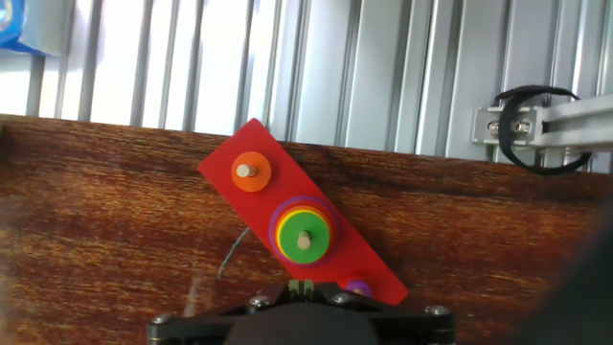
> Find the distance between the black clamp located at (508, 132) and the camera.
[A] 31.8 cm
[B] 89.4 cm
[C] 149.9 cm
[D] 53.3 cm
A
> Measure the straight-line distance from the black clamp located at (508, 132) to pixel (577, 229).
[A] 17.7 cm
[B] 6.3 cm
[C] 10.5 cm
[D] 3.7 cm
C
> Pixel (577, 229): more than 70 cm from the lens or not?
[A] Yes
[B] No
B
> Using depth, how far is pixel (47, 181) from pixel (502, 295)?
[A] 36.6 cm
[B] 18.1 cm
A
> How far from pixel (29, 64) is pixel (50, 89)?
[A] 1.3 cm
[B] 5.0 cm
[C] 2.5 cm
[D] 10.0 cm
C
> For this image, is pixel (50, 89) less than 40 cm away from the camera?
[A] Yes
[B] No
A
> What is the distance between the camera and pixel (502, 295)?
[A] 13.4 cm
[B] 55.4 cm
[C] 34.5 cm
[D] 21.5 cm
C
